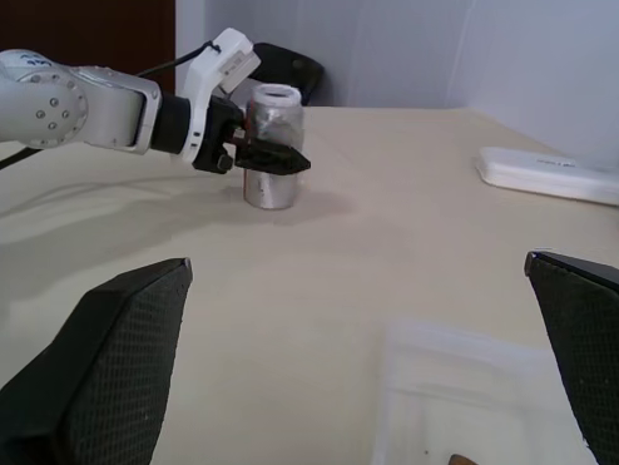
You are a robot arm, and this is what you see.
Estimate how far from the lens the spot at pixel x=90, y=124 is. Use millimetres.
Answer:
approximately 355 mm
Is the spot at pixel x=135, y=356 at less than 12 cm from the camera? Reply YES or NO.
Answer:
YES
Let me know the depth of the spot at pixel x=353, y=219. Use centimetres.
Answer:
approximately 48.6 cm
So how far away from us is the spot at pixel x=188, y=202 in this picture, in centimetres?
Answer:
approximately 46.8 cm
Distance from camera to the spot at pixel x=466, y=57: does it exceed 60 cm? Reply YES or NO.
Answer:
YES
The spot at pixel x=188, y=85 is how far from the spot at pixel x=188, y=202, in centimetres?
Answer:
approximately 11.2 cm
